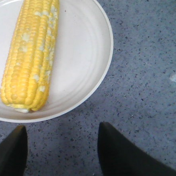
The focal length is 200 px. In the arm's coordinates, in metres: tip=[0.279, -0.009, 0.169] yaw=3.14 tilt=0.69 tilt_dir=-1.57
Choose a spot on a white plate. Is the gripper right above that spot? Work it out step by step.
White plate: at (99, 80)
Spot straight below the gripper: (60, 141)
Gap right in the image ≈ 0.040 m
Gap up in the image ≈ 0.062 m
Image right, in the arm's axes = (cos(yaw), sin(yaw)) = (cos(3.14), sin(3.14)) = (-1.000, 0.002)
Image up, in the arm's axes = (-sin(yaw), cos(yaw)) = (-0.002, -1.000)
Move = gap right × image right + gap up × image up = 0.040 × (-1.000, 0.002) + 0.062 × (-0.002, -1.000) = (-0.040, -0.062) m
Target = tip + move = (0.279, -0.009) + (-0.040, -0.062) = (0.239, -0.071) m
Distance to move = √((-0.040)² + (-0.062)²) = 0.074 m
Lined up (within 0.02 m)? 0.074 ≥ 0.02, so no
